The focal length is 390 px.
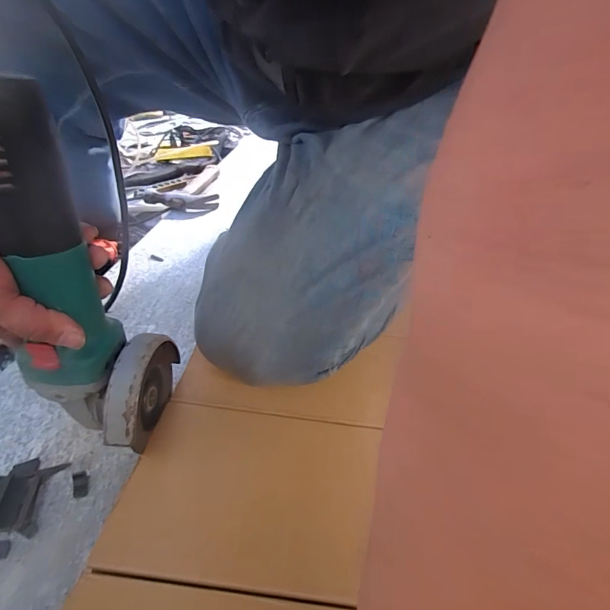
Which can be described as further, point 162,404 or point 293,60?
point 162,404

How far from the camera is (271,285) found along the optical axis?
325 millimetres

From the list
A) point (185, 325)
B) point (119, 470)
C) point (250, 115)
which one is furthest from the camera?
point (185, 325)

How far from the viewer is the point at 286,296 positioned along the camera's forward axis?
322 millimetres

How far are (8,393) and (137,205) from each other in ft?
2.197

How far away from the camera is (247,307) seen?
326mm

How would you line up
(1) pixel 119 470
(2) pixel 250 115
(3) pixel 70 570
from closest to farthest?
(3) pixel 70 570 → (1) pixel 119 470 → (2) pixel 250 115

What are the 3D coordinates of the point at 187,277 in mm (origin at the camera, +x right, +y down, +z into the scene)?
(-188, -43, 622)

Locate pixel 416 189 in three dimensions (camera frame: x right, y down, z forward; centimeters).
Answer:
(9.1, -9.5, 32.4)

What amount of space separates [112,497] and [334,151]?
347 millimetres

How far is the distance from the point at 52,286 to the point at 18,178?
0.073 meters

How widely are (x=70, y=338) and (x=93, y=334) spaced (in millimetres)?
25

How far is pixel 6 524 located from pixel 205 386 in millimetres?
187

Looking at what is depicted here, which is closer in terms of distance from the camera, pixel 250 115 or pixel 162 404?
pixel 162 404

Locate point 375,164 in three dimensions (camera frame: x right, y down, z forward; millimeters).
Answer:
(58, -117, 330)

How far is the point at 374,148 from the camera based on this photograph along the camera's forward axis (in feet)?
1.099

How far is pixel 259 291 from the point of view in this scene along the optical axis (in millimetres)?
326

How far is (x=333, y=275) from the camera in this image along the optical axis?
32.1 centimetres

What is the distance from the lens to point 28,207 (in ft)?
0.782

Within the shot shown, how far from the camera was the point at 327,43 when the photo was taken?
245 mm

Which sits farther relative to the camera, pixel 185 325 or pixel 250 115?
pixel 185 325

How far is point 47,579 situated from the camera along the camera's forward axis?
0.265m

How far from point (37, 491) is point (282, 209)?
30.6cm
